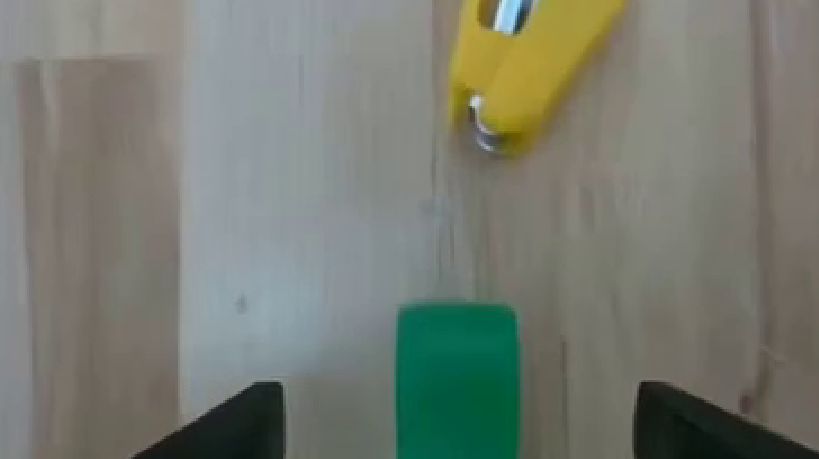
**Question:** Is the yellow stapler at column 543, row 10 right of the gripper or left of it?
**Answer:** right

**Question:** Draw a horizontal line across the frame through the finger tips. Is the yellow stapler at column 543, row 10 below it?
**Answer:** no

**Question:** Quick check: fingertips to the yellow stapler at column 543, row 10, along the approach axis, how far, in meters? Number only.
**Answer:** 0.019

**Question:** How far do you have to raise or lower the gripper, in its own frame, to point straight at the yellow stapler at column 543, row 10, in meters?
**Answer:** up by 0.057

